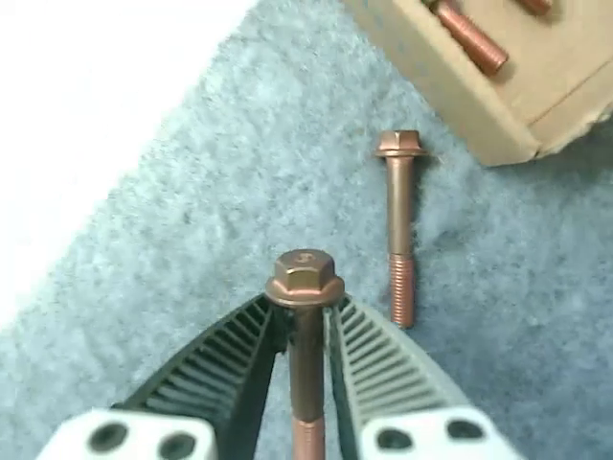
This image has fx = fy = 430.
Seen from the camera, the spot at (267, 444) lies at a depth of 18.8 cm.
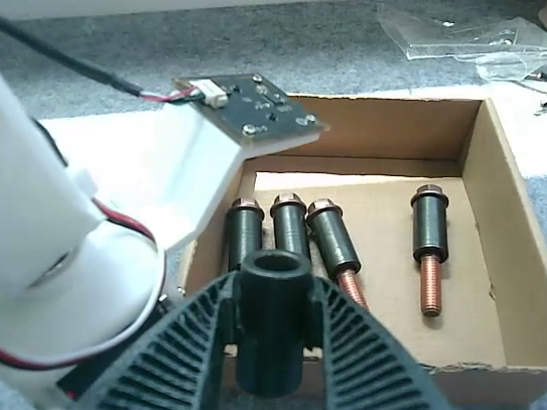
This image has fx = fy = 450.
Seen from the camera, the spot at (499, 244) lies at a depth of 22.5 cm.
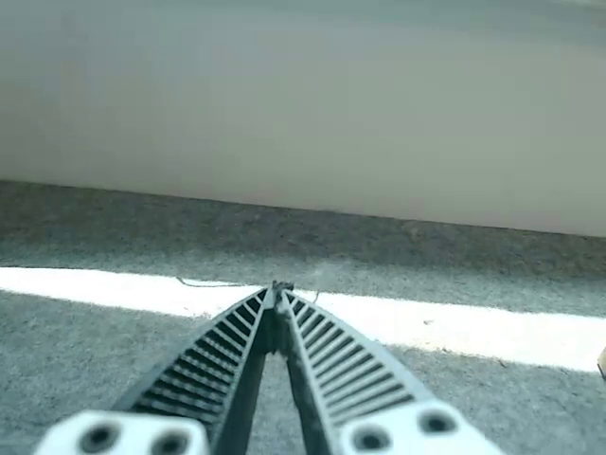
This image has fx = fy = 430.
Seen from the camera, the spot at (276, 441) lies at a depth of 25.6 cm.
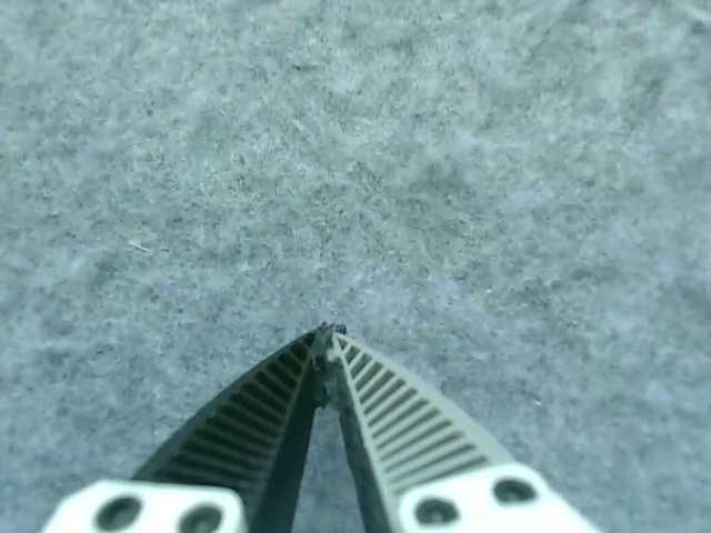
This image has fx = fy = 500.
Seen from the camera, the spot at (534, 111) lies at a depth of 14.1 cm.
